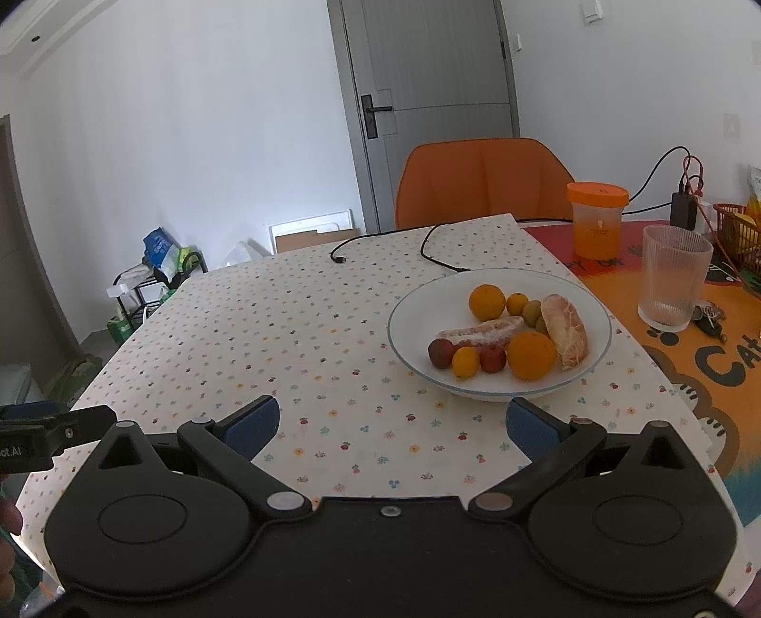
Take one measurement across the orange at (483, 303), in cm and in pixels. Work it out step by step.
Actual size ≈ 3.9 cm
Edges: (469, 303), (505, 303)
Size in the image = 505 - 469 = 36 px
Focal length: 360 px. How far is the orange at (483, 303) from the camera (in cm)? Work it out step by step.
Distance = focal length * actual size / size in the image = 360 * 3.9 / 36 = 39.0 cm
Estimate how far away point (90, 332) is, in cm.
213.5
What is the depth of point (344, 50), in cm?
143.0
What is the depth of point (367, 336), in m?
0.394
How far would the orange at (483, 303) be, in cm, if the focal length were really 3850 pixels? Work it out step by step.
Distance = focal length * actual size / size in the image = 3850 * 3.9 / 36 = 417.1 cm
